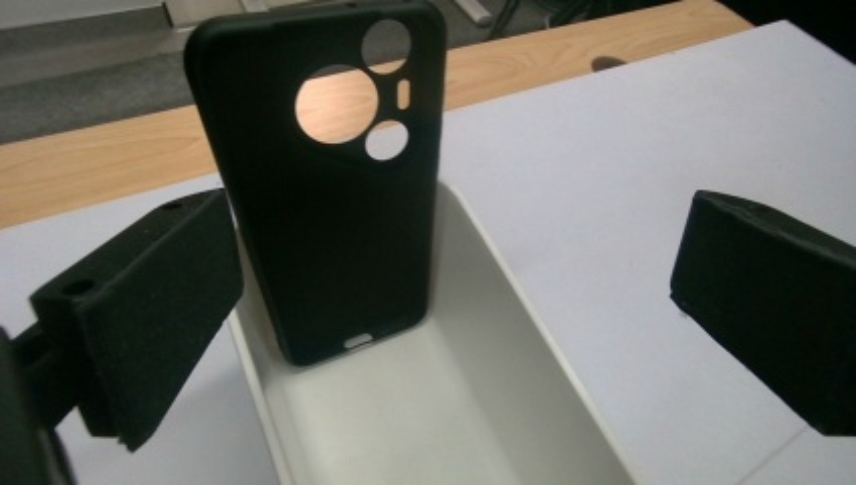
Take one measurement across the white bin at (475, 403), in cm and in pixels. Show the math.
Actual size ≈ 9.5 cm
Opposite edges: (261, 422), (546, 331)
Apparent size = √((546 - 261)² + (422 - 331)²) = 299 px
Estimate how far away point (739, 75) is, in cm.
43.8
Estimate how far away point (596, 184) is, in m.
0.328
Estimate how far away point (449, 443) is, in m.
0.212
